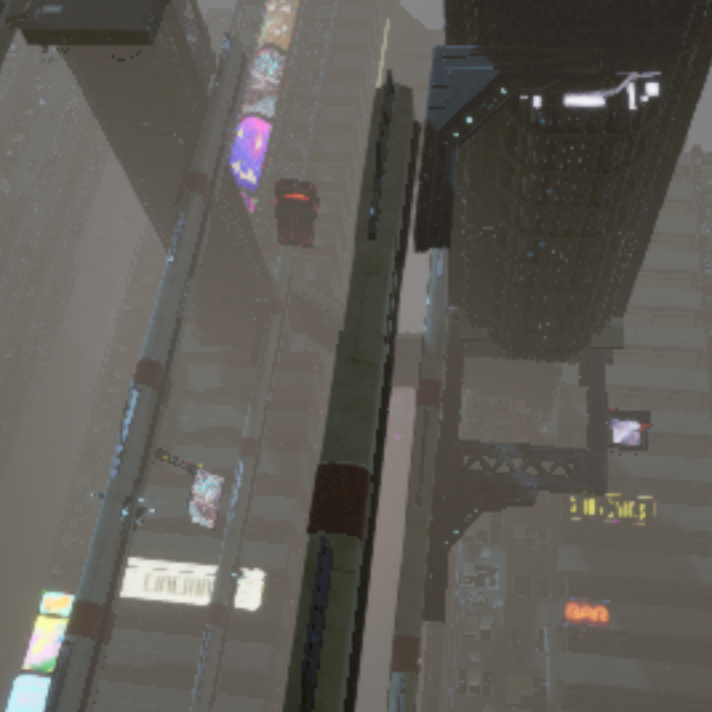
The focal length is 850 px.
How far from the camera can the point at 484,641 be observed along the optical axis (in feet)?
162

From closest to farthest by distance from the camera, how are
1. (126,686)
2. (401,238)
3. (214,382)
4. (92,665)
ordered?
(401,238) → (92,665) → (126,686) → (214,382)

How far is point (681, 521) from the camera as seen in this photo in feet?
164

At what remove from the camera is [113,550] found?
29.8 metres

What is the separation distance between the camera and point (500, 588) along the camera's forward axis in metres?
50.7

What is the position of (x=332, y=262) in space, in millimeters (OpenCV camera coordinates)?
(-1754, -7099, 64562)

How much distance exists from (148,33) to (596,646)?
40575 mm

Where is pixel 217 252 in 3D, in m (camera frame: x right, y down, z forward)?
(-7.99, -6.05, 49.55)

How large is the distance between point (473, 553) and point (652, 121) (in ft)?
123

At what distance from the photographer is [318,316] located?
53.6m

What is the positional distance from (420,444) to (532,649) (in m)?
26.1

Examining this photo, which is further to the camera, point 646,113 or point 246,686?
point 246,686

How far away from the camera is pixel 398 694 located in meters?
26.2

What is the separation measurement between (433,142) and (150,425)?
19.3m

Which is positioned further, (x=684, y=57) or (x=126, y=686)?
(x=126, y=686)

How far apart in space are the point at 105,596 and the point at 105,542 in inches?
70.4

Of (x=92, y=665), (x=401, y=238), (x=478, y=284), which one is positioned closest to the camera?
(x=401, y=238)

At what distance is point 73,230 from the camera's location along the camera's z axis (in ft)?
262

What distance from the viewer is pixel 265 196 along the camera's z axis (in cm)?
6352

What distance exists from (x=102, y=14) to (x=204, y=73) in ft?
66.2

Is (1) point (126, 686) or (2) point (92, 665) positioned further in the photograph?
(1) point (126, 686)

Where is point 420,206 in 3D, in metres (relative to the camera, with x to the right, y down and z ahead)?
(1.23, -2.85, 16.15)

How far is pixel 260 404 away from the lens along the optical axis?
48.6m
